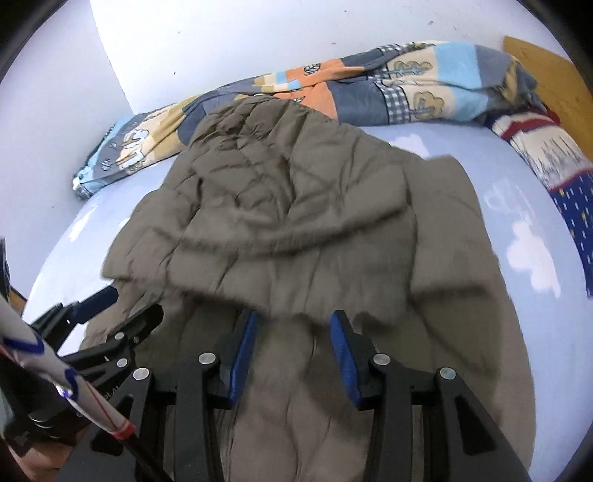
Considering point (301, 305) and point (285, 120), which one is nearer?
point (301, 305)

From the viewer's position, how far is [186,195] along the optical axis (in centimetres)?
22.7

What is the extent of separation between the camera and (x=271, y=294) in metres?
0.162

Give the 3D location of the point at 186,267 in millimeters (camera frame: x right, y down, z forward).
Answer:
(-94, 12, 180)

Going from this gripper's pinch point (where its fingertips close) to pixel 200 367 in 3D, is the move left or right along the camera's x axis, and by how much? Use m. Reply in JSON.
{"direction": "left", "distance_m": 0.034}

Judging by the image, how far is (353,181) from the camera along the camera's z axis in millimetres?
187

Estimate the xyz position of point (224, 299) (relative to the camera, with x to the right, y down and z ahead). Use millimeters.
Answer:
(-54, 36, 168)

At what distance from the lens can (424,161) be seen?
0.772 feet

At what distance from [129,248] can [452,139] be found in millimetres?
622

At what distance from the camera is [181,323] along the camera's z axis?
0.190m

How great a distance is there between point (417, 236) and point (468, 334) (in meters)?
0.101

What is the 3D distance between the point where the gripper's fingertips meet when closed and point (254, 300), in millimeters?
45

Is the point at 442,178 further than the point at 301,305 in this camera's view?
Yes

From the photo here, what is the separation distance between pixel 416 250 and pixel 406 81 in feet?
1.593

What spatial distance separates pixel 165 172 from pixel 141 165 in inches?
6.89

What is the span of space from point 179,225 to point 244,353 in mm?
163

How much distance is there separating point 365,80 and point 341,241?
0.520m

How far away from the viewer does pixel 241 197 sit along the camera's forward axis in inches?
7.15

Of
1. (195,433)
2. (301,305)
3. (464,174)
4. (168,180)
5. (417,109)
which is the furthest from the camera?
(417,109)

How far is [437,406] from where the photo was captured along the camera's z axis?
5.1 cm

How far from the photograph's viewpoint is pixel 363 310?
0.146m

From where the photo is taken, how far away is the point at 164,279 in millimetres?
182

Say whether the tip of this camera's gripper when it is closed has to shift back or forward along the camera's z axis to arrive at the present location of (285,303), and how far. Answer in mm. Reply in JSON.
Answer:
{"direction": "forward", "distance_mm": 30}

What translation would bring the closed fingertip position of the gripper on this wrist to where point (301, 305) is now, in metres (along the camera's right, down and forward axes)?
(0.005, 0.000, 0.027)

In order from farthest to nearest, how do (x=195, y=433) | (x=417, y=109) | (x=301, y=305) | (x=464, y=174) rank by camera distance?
(x=417, y=109) → (x=464, y=174) → (x=301, y=305) → (x=195, y=433)

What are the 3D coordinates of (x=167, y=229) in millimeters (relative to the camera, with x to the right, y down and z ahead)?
(-128, -25, 201)
